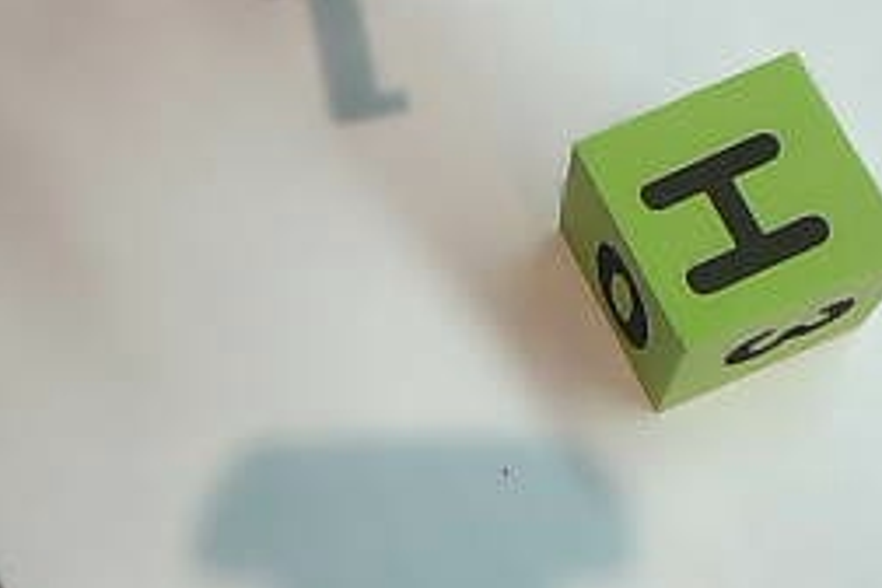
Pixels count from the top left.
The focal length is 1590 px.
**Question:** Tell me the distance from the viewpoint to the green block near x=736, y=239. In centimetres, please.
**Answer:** 32 centimetres, roughly.

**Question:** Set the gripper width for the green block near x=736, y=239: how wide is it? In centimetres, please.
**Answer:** 6 centimetres or so.

